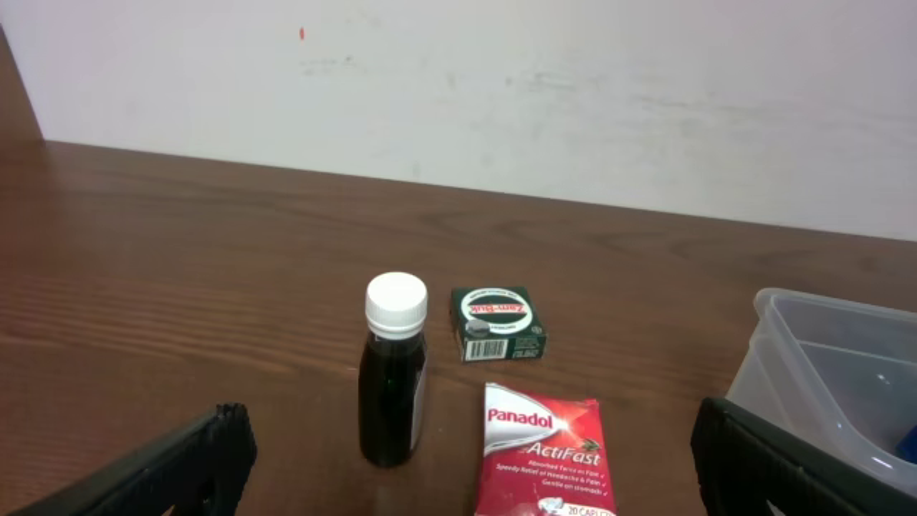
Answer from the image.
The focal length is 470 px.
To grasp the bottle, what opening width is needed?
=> 3.3 centimeters
